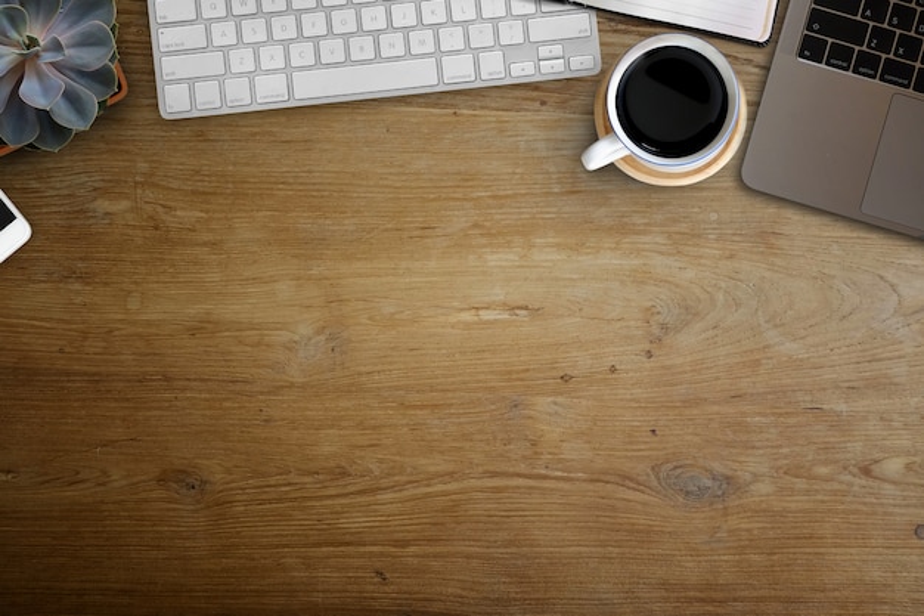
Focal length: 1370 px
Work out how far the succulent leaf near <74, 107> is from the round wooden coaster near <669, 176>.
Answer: 14.5 inches
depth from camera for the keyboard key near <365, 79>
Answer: 34.9 inches
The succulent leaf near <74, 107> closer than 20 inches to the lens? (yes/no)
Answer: no
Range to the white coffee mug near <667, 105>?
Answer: 32.9 inches
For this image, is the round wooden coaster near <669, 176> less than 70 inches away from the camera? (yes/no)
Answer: yes
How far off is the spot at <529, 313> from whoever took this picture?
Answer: 35.2 inches
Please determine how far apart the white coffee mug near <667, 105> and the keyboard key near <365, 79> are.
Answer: 7.7 inches
